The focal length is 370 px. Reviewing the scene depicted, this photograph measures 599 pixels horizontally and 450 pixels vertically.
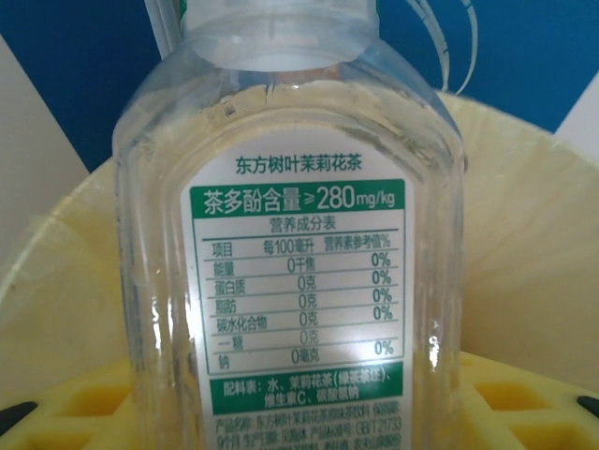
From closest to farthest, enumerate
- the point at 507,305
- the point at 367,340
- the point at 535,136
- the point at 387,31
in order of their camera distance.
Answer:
the point at 367,340 → the point at 535,136 → the point at 507,305 → the point at 387,31

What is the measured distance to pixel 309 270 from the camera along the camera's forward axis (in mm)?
50

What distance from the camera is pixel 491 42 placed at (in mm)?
227

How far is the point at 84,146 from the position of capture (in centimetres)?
23.3

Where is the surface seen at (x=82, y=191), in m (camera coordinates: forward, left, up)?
(0.157, 0.094, 0.014)

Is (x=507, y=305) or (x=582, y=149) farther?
(x=582, y=149)

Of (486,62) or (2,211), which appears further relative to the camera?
(486,62)

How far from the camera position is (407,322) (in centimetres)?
5.2

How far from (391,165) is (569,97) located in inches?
10.02

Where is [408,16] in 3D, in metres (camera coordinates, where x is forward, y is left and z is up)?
(0.233, -0.069, 0.133)

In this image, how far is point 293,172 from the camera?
0.163 ft

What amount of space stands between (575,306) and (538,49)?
15.2 cm

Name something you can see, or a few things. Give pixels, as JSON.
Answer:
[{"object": "clear bottle", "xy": [290, 234]}]

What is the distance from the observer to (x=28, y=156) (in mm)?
199

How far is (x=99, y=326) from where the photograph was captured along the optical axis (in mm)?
177

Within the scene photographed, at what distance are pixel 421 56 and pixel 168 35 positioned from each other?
17.8cm

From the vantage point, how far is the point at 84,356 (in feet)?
0.540
